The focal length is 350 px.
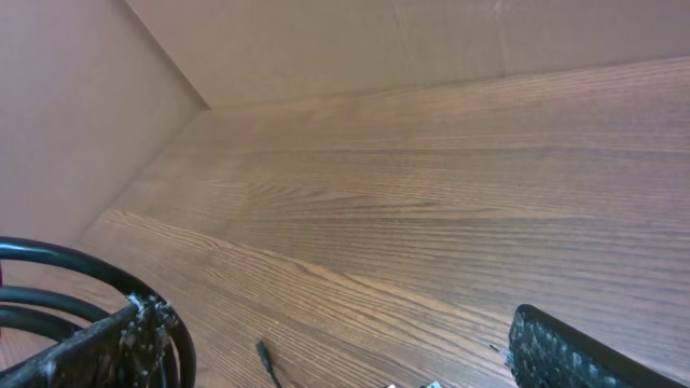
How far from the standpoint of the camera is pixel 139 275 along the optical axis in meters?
0.621

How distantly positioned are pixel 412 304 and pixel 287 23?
1.819ft

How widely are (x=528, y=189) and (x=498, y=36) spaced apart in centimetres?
24.6

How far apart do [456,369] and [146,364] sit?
29.0 centimetres

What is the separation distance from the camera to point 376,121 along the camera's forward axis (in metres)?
0.612

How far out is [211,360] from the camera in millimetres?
427

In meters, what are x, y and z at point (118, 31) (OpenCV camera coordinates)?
(-0.569, -0.407, 0.881)

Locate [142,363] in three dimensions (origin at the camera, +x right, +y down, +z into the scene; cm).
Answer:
(-4.7, 4.0, 8.1)

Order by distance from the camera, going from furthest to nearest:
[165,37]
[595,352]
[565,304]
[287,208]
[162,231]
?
[165,37] → [162,231] → [287,208] → [565,304] → [595,352]

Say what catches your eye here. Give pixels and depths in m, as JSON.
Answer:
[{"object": "plug", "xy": [262, 350], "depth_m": 0.403}, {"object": "brown wall", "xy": [65, 97], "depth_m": 0.814}]

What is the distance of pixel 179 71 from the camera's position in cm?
101.4

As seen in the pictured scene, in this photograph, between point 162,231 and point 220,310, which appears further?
point 162,231

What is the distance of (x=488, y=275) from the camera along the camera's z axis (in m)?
0.347

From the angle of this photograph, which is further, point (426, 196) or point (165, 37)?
point (165, 37)

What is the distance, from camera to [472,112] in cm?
51.7

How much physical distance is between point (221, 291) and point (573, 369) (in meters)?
0.495

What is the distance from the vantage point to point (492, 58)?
0.528m

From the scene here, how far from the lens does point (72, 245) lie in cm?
83.9
